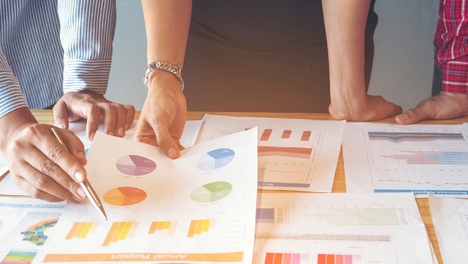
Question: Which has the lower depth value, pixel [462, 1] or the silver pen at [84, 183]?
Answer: The silver pen at [84, 183].

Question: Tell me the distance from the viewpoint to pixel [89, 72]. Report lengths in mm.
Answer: 1161 millimetres.

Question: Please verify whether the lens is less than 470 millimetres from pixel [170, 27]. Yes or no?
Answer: No.

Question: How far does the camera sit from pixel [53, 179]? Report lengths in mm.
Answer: 731 millimetres.

